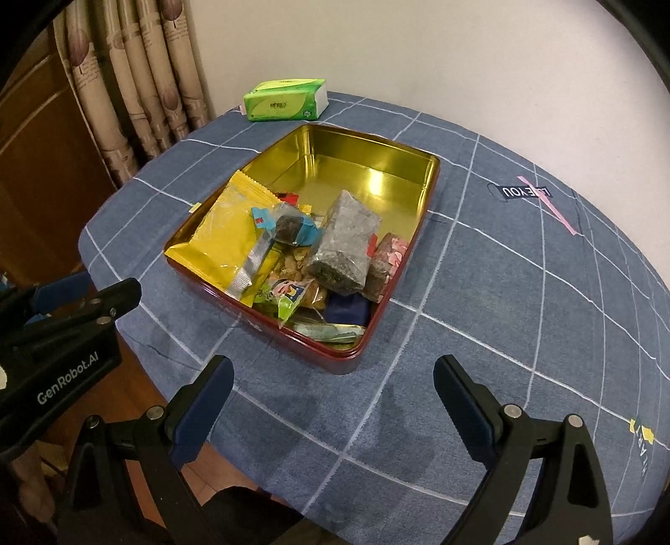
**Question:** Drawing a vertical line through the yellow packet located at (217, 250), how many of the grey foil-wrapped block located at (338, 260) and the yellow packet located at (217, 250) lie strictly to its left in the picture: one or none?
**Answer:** None.

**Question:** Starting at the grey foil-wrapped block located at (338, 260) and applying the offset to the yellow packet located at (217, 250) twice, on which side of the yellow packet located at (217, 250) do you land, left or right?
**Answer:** Left.

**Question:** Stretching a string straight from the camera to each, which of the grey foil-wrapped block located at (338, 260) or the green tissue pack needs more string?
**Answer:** The green tissue pack.

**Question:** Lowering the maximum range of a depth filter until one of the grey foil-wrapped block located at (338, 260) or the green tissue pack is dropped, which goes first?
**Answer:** The green tissue pack.

